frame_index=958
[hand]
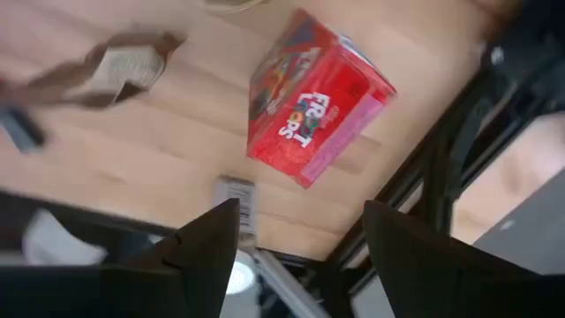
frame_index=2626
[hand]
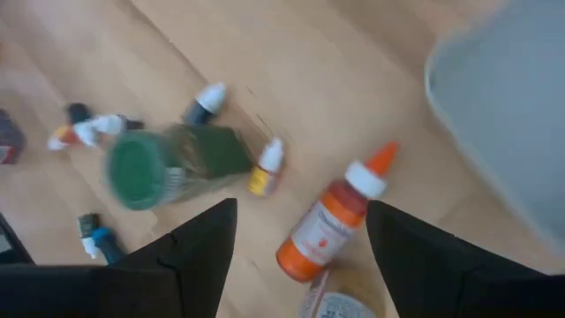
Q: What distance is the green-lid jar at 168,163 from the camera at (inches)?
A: 5.9 in
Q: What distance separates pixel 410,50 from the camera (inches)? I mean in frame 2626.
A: 7.8 in
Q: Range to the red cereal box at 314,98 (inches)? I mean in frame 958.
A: 5.3 in
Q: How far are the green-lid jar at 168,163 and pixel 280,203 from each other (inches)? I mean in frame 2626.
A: 4.5 in
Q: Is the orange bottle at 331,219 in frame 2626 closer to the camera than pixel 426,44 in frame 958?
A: Yes
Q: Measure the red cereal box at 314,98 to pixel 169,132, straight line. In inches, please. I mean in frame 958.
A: 7.2 in
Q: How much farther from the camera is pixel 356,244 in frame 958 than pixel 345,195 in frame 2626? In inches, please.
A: 6.5 in
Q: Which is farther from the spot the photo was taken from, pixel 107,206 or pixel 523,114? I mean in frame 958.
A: Pixel 107,206
